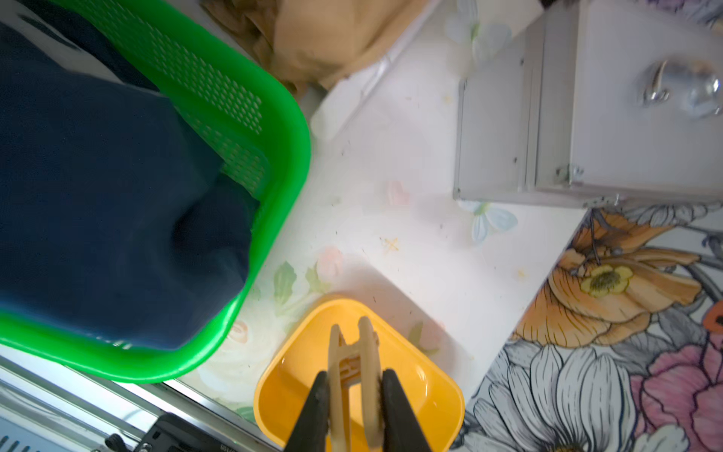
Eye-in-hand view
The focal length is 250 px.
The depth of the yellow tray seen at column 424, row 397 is 37.6 centimetres.
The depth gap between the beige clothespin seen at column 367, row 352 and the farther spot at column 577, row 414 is 22.9 centimetres.
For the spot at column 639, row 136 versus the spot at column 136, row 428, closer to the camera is the spot at column 639, row 136.
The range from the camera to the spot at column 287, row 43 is 26.2 centimetres.
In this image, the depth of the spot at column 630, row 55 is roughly 22.8 centimetres.
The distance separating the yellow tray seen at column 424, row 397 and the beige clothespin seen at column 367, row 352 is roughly 34.1 centimetres.
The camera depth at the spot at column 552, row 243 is 42.3 centimetres.
